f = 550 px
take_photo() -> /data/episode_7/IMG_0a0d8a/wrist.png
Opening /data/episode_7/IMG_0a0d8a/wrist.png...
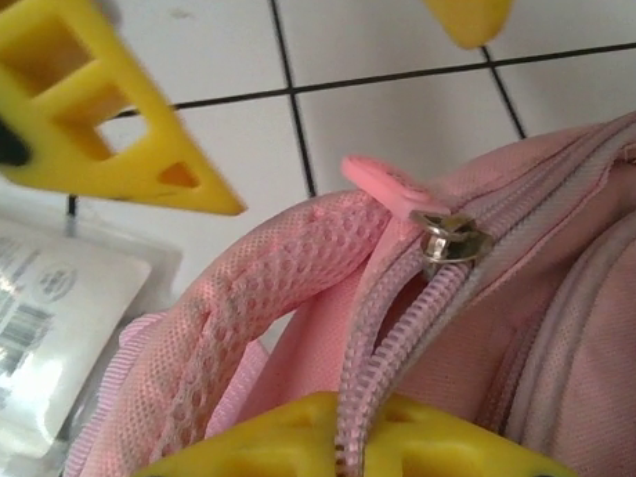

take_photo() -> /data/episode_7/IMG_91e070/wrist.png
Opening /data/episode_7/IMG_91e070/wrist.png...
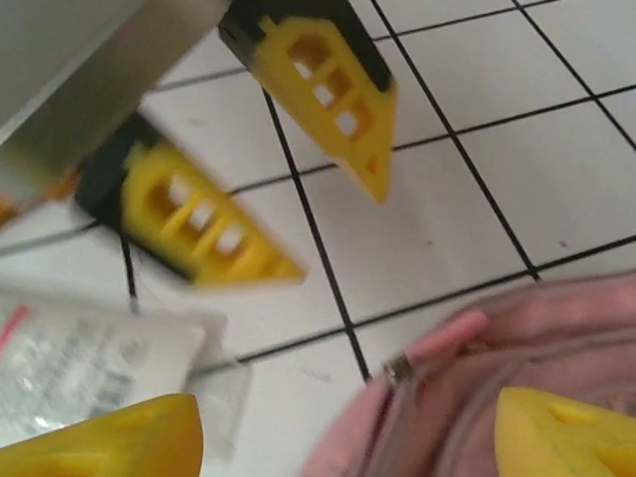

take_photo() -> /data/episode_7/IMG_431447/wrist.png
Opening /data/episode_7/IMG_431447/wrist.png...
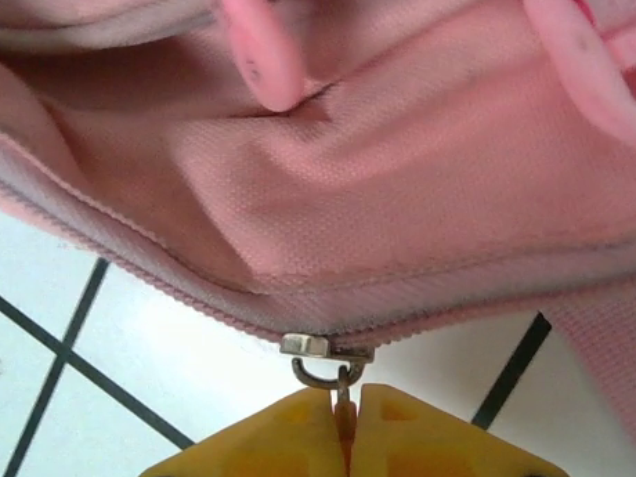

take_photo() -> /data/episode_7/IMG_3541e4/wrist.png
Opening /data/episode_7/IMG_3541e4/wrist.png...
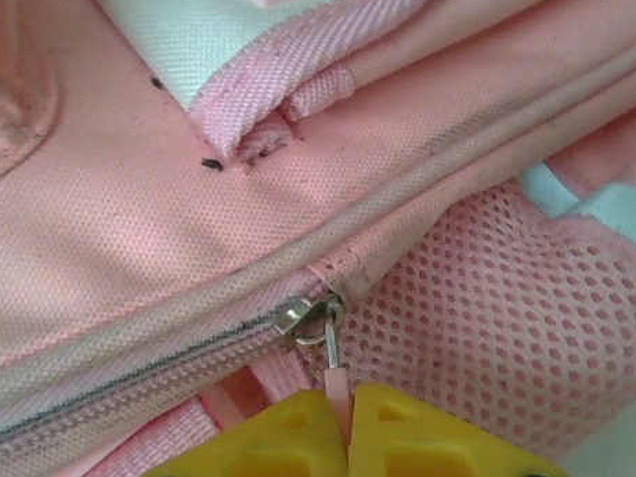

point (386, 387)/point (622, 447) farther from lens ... Point (622, 447)
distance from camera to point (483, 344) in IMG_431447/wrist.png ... 11.6 centimeters
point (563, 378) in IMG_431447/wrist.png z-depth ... 11.1 centimeters
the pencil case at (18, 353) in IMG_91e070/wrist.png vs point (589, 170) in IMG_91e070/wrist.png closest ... The pencil case at (18, 353) in IMG_91e070/wrist.png
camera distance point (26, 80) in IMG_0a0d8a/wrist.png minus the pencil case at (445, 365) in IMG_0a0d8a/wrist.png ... -2.6 centimeters
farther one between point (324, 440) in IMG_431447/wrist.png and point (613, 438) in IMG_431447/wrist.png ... Point (613, 438) in IMG_431447/wrist.png
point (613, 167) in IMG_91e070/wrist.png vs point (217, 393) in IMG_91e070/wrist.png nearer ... Point (217, 393) in IMG_91e070/wrist.png
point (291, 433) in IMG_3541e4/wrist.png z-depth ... 7.6 centimeters
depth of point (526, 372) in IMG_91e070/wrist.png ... 20.4 centimeters
